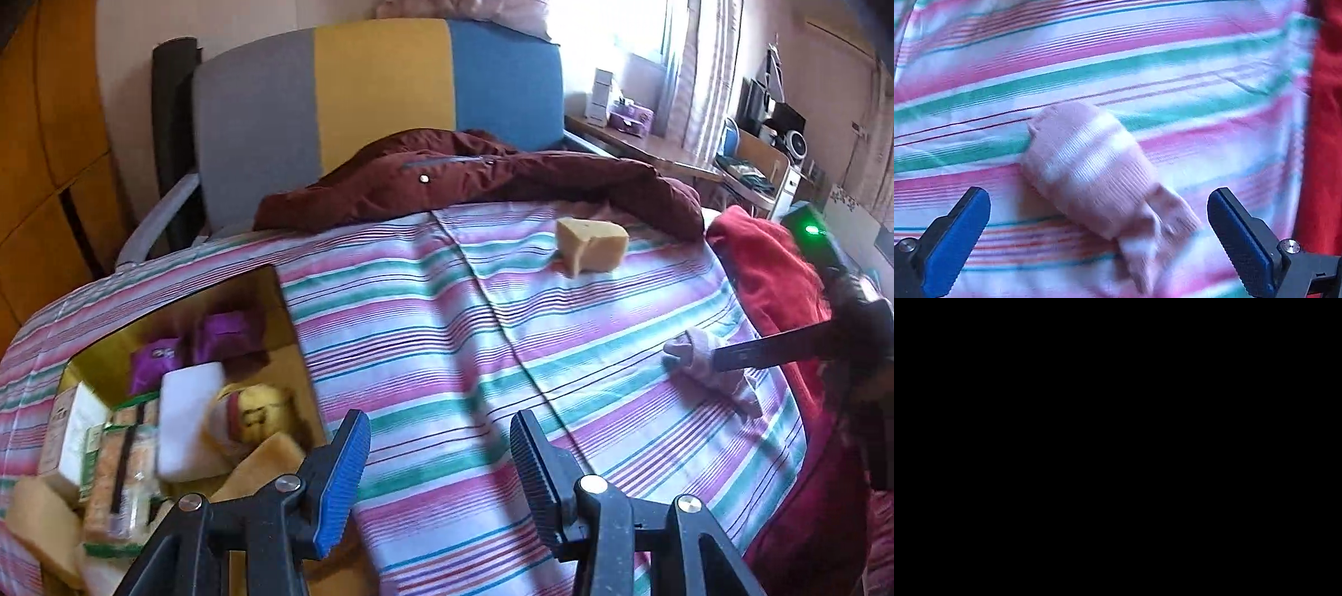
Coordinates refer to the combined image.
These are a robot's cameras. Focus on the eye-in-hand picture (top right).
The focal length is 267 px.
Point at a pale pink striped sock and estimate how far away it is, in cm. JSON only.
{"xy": [1090, 161], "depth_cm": 12.0}
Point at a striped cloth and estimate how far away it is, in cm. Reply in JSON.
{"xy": [1142, 33], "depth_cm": 19.5}
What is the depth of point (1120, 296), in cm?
12.8
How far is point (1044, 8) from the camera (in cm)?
20.7
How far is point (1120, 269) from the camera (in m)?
0.134
